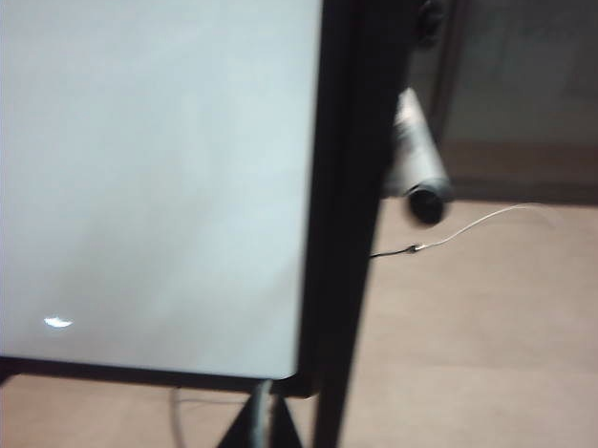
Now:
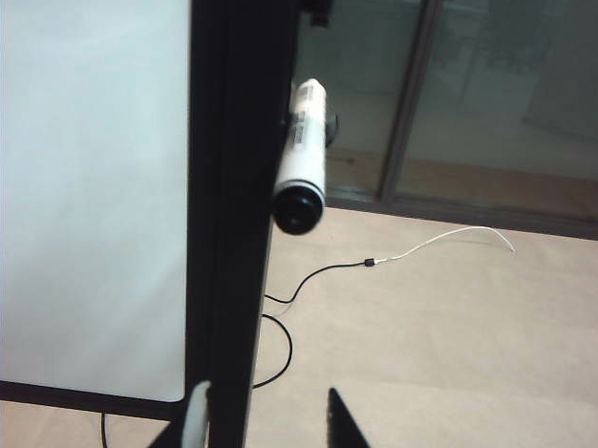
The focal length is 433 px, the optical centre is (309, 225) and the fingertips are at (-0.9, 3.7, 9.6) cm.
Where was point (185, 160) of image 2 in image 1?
[304, 171]
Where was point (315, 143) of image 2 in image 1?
[429, 146]
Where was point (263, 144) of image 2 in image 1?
[376, 151]
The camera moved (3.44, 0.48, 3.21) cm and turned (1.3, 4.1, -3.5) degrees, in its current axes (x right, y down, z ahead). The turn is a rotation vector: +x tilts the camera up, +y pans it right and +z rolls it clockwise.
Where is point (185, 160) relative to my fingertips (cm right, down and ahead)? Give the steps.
Match in image 1: (304, 171)
Lens distortion: small
Corrected for the turn = (304, 171) rotated by (-1.3, -4.1, 3.5) degrees = (276, 180)
Shift in x = 276 - 185 = 91 px
Pixels from centre = 276 - 309 = -33 px
Depth = (focal length * move right - pixels from centre * move ahead) / shift = (433 * 3.44 - (-33) * 3.21) / 91 = (1489.52 - (-105.93)) / 91 = 1595.45 / 91 = 17.5 cm
Right of the camera = (x - centre x) * depth / focal length = (185 - 309) * 17.5 / 433 = -5.0 cm
Down from the camera = (y - centre y) * depth / focal length = (160 - 225) * 17.5 / 433 = -2.6 cm
From the fingertips = (right, down, depth) - fingertips = (-5.0, -2.6, 17.5) - (-0.9, 3.7, 9.6) = (-4.1, -6.3, 7.9) cm
Would the fingertips close on that exact spot? no
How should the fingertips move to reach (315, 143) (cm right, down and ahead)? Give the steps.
Match in image 1: (429, 146)
Lens distortion: small
Corrected for the turn = (429, 146) rotated by (-1.3, -4.1, 3.5) degrees = (400, 164)
Shift in x = 400 - 315 = 85 px
Pixels from centre = 400 - 309 = 91 px
Depth = (focal length * move right - pixels from centre * move ahead) / shift = (433 * 3.44 - 91 * 3.21) / 85 = (1489.52 - 292.11) / 85 = 1197.41 / 85 = 14.1 cm
Right of the camera = (x - centre x) * depth / focal length = (315 - 309) * 14.1 / 433 = 0.2 cm
Down from the camera = (y - centre y) * depth / focal length = (143 - 225) * 14.1 / 433 = -2.7 cm
From the fingertips = (right, down, depth) - fingertips = (0.2, -2.7, 14.1) - (-0.9, 3.7, 9.6) = (1.1, -6.4, 4.5) cm
Would the fingertips close on that exact spot? no
